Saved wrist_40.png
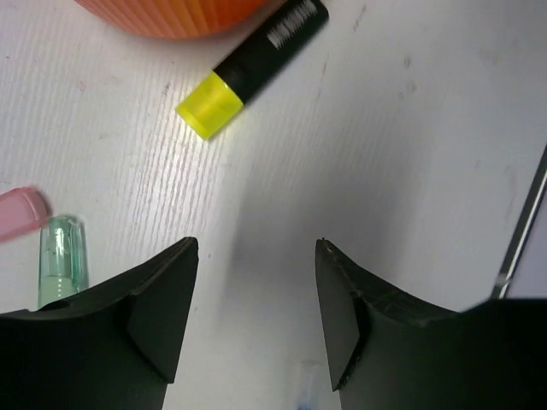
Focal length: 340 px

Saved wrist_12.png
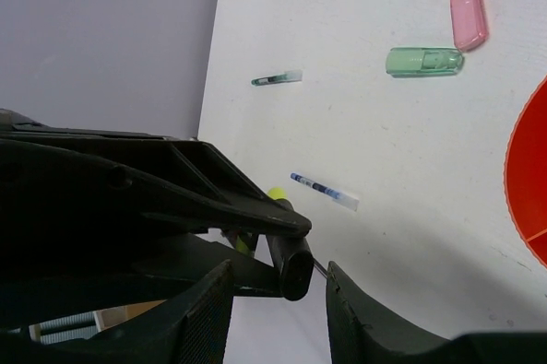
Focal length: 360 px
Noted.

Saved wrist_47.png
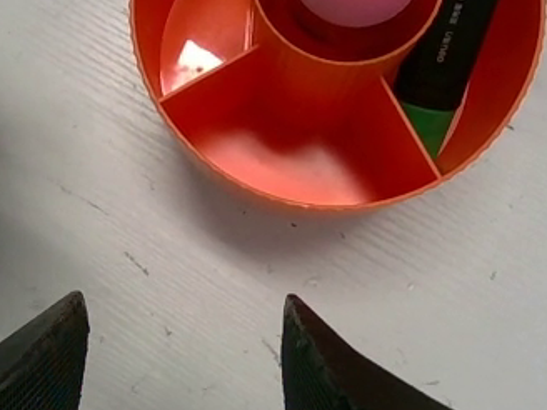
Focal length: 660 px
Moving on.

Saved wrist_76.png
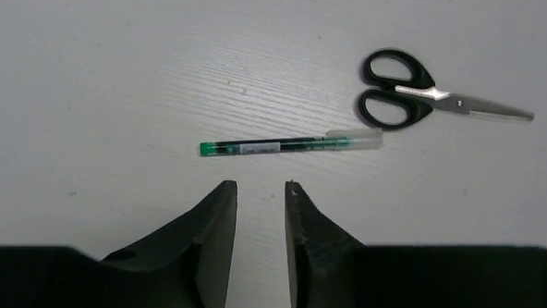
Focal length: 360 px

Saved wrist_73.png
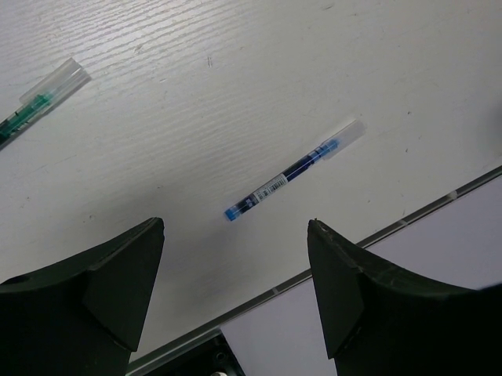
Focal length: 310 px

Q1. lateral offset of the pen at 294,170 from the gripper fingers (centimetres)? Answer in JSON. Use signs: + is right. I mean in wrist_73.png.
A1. {"right_cm": 4.6}

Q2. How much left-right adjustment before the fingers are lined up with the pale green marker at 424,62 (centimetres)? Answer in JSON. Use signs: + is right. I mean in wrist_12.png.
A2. {"right_cm": 13.2}

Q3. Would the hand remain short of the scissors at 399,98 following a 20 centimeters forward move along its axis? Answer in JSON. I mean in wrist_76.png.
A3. {"result": false}

